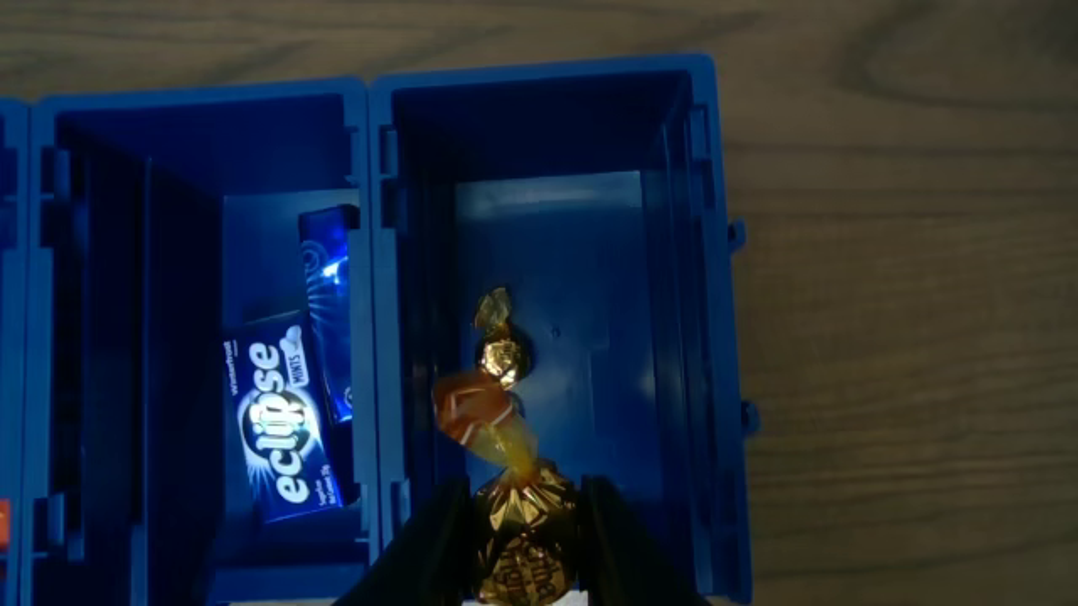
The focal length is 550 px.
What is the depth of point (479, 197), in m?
0.235
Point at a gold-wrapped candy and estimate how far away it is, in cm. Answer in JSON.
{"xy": [502, 356], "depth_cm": 22.2}
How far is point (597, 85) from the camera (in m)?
0.165
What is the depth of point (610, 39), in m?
0.247
